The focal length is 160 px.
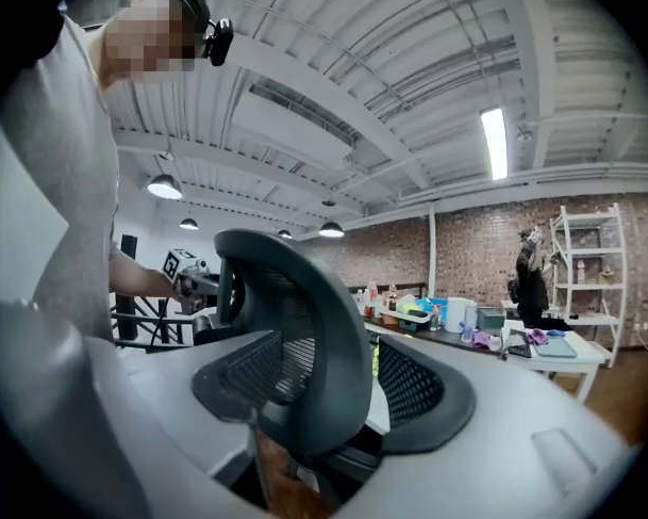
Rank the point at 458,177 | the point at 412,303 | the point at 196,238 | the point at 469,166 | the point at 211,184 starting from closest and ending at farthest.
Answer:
the point at 412,303, the point at 469,166, the point at 458,177, the point at 211,184, the point at 196,238

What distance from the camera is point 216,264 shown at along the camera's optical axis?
508.1cm

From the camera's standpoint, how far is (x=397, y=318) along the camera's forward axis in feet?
3.53

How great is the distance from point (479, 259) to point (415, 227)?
143.4cm

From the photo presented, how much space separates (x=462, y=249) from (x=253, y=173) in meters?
3.92

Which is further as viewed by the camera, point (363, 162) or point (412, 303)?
point (363, 162)

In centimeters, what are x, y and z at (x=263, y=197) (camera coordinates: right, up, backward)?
(-170.4, 171.7, -418.3)

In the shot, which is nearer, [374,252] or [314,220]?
[374,252]

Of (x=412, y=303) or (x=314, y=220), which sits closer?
(x=412, y=303)

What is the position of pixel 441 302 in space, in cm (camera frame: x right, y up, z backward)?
(111.5, -41.4, -129.8)

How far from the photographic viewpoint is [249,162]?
2.44m

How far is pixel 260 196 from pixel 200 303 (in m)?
4.46

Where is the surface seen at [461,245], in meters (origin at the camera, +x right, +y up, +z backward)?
(2.422, 0.237, -2.291)

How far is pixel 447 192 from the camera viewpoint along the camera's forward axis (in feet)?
7.37

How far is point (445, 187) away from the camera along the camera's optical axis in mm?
2101

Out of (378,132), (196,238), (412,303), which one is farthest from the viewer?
(196,238)

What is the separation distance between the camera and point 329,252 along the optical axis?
5.36 m

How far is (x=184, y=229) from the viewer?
439.7cm

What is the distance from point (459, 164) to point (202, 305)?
3.47 m

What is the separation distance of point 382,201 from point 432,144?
2149mm

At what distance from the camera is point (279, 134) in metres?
1.59

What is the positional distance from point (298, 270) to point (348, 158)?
255.1 cm

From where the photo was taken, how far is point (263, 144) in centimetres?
173.0
